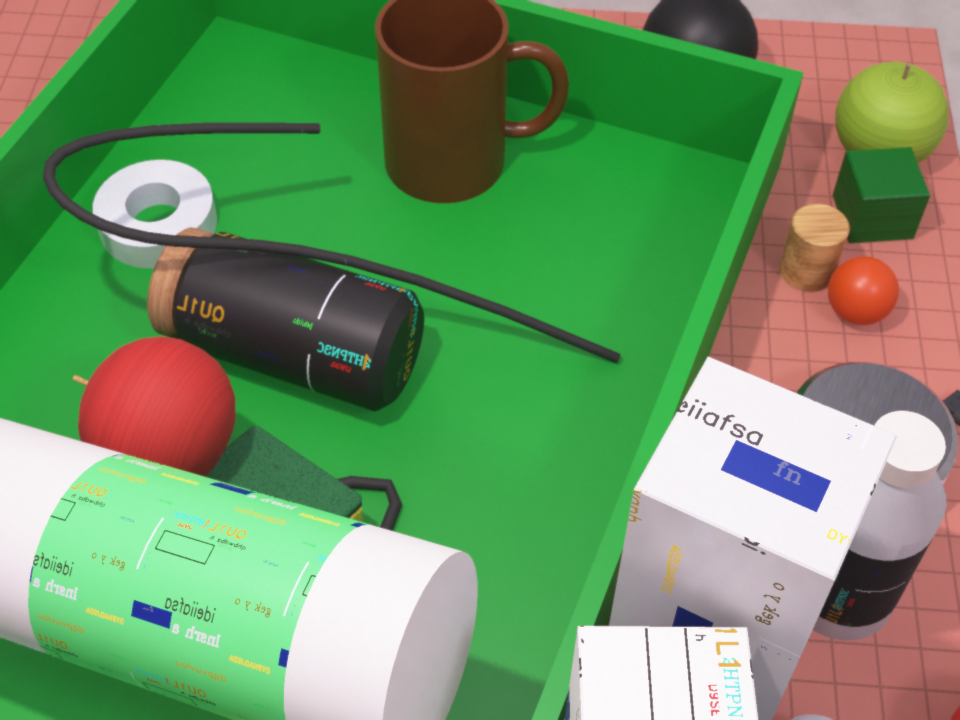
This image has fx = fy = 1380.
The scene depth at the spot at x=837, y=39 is 93 centimeters.
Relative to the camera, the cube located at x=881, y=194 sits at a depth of 79 centimeters.
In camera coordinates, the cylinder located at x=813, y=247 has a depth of 77 centimeters.
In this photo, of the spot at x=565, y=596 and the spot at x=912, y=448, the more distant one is the spot at x=565, y=596.
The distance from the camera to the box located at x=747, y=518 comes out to 46 centimeters.
